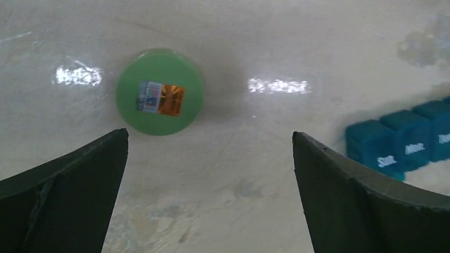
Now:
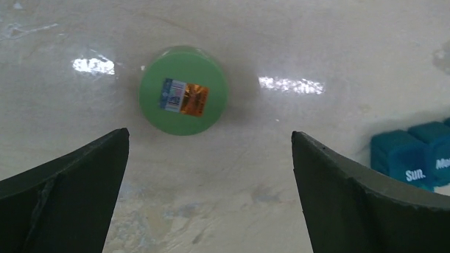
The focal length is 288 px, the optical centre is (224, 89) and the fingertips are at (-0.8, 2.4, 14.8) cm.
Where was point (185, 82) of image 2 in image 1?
[161, 83]
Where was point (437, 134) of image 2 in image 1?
[406, 122]
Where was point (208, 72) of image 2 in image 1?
[183, 73]
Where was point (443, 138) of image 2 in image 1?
[412, 125]
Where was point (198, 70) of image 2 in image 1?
[173, 71]
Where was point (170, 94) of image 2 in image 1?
[147, 95]
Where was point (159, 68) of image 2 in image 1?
[135, 71]
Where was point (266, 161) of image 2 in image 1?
[247, 156]
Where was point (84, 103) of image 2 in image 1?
[62, 109]
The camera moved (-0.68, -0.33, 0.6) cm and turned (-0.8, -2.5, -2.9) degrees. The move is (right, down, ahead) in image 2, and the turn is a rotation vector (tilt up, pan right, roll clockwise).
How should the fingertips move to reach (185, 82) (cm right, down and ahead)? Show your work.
In image 1: (161, 83)
Lens distortion: small
Corrected for the turn = (161, 83) rotated by (0.8, 2.5, 2.9) degrees = (175, 76)
Shift in x = 175 − 185 = -10 px
Pixels from centre = 175 − 224 = -49 px
Depth = (focal length × move right − pixels from centre × move ahead) / shift = (288 × (-0.68) − (-49) × 0.6) / (-10) = (-195.84 − (-29.4)) / (-10) = -166.44 / (-10) = 16.6 cm
Right of the camera = (x − centre x) × depth / focal length = (185 − 224) × 16.6 / 288 = -2.2 cm
Down from the camera = (y − centre y) × depth / focal length = (82 − 89) × 16.6 / 288 = -0.4 cm
Offset = (right, down, depth) − fingertips = (-2.2, -0.4, 16.6) − (-0.8, 2.4, 14.8) = (-1.4, -2.8, 1.8) cm
Would closing now pinch that exact spot? no
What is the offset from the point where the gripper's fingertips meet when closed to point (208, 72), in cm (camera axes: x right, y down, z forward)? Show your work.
In image 1: (183, 73)
Lens distortion: small
Corrected for the turn = (183, 73) rotated by (0.8, 2.5, 2.9) degrees = (197, 67)
Shift in x = 197 − 208 = -11 px
Pixels from centre = 197 − 224 = -27 px
Depth = (focal length × move right − pixels from centre × move ahead) / shift = (288 × (-0.68) − (-27) × 0.6) / (-11) = (-195.84 − (-16.2)) / (-11) = -179.64 / (-11) = 16.3 cm
Right of the camera = (x − centre x) × depth / focal length = (208 − 224) × 16.3 / 288 = -0.9 cm
Down from the camera = (y − centre y) × depth / focal length = (72 − 89) × 16.3 / 288 = -1.0 cm
Offset = (right, down, depth) − fingertips = (-0.9, -1.0, 16.3) − (-0.8, 2.4, 14.8) = (-0.1, -3.4, 1.5) cm
Would closing now pinch that exact spot? no
